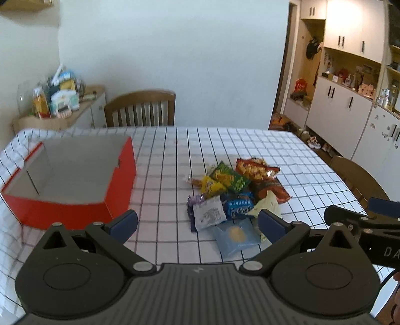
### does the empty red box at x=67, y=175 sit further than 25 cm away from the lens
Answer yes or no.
yes

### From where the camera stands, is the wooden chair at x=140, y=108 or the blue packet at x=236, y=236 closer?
the blue packet

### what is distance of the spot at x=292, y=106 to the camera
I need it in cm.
approx. 270.5 cm

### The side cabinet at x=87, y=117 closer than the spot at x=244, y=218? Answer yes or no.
no

